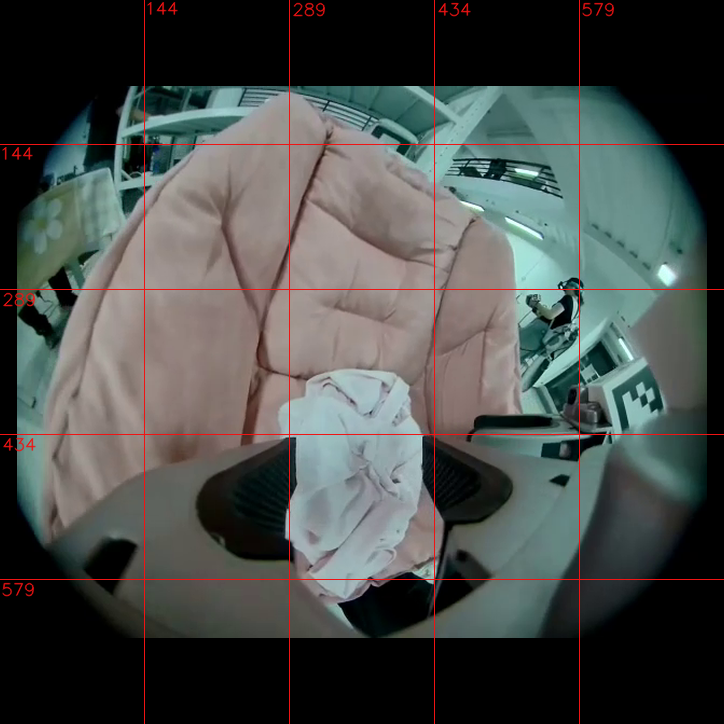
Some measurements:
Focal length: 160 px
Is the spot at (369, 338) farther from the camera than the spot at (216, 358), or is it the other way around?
the spot at (369, 338)

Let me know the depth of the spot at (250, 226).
140 mm

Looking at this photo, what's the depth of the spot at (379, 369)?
337 mm

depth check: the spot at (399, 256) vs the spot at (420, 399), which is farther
the spot at (420, 399)

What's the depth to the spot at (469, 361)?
302 mm

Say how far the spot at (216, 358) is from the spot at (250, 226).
159 mm

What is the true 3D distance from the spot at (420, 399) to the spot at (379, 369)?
127 mm

